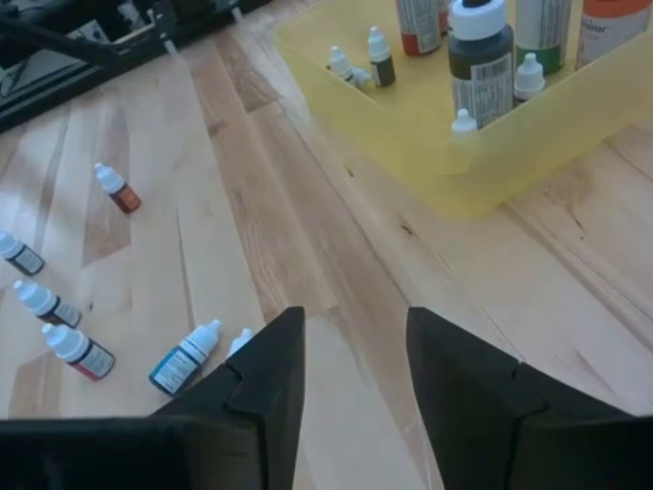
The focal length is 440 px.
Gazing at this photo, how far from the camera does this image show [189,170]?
0.402 metres

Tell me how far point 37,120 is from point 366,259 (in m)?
0.600

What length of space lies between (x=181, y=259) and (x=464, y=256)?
0.198 metres

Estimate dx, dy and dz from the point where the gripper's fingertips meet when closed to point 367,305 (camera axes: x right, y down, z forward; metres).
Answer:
(0.015, 0.015, 0.139)

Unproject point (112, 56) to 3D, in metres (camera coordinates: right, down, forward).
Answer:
(-0.311, -0.273, 0.631)

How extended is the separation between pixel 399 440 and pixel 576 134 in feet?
0.640

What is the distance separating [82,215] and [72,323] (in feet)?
0.463

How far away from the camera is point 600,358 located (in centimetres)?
19.4

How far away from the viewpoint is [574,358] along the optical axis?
197mm

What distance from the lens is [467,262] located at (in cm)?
24.7

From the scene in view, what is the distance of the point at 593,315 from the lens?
0.207 meters

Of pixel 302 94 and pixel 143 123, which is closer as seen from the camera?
pixel 302 94

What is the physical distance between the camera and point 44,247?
394 millimetres

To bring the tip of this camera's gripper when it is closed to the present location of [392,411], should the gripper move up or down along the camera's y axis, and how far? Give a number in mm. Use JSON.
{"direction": "down", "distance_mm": 58}

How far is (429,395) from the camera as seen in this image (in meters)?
0.090

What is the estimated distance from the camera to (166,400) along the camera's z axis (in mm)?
246

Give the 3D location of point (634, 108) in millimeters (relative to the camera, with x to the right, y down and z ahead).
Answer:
(184, -82, 267)

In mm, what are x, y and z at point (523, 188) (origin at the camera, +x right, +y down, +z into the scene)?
(117, -34, 266)

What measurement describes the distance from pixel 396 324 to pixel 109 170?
0.273 metres

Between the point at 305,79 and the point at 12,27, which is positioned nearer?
the point at 305,79

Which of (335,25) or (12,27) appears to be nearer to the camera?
(335,25)

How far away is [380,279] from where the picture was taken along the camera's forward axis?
0.844 feet

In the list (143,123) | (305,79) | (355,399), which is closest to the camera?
(355,399)

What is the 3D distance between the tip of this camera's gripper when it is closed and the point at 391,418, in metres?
0.114

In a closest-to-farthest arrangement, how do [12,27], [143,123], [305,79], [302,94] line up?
1. [305,79]
2. [302,94]
3. [143,123]
4. [12,27]

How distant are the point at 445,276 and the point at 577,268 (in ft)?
0.212

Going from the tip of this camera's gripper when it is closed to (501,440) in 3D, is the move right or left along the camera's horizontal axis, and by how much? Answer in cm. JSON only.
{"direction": "right", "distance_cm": 1.7}
